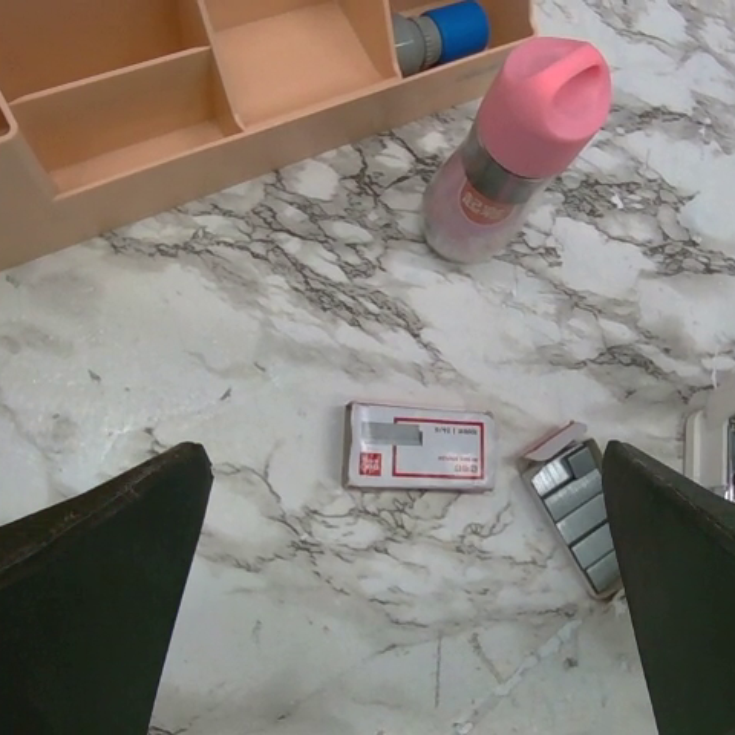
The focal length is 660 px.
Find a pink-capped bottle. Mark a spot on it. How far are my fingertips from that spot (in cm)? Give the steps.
Where the fingertips would meet: at (404, 459), depth ~ 14.9 cm
Pink-capped bottle: at (545, 107), depth ~ 22.4 cm
Ahead = object depth - fingertip depth = 22.4 - 14.9 = 7.5 cm
Right of the fingertips ~ 4.4 cm
Down from the fingertips ~ -10.9 cm
Straight-line distance = sqrt(ahead**2 + right**2 + down**2) = sqrt(7.5**2 + 4.4**2 + (-10.9)**2) = 13.9 cm
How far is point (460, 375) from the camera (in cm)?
33.3
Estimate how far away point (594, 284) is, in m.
0.366
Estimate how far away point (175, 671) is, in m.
0.271
